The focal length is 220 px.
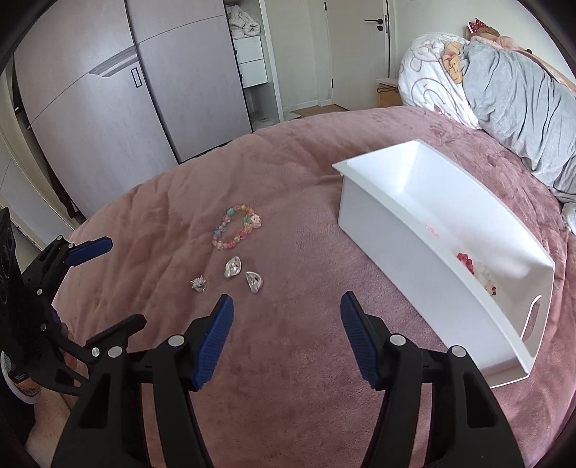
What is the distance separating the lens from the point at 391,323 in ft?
0.684

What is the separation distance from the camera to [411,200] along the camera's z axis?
324 mm

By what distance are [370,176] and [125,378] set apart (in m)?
0.299

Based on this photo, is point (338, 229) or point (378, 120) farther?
point (378, 120)

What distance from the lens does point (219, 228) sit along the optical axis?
0.317 metres

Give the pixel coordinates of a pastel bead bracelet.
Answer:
[237, 230]

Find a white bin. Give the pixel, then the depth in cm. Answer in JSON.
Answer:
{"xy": [374, 216], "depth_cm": 21.2}

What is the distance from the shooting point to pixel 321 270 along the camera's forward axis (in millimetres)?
256

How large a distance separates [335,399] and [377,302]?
0.374ft

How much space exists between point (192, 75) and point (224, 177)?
124.0 centimetres

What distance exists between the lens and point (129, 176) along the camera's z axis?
1218 mm

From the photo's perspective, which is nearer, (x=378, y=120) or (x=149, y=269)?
(x=149, y=269)

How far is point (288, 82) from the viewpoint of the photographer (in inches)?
72.38

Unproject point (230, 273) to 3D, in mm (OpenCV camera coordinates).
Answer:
(-70, 41, 263)

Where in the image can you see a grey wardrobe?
(108, 94)

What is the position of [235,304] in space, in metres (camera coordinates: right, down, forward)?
(-0.060, 0.076, 0.245)

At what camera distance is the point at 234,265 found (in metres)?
0.269

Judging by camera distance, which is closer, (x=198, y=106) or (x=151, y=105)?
(x=151, y=105)

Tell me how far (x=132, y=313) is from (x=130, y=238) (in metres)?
0.139

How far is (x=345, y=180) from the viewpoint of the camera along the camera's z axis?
22.9 cm
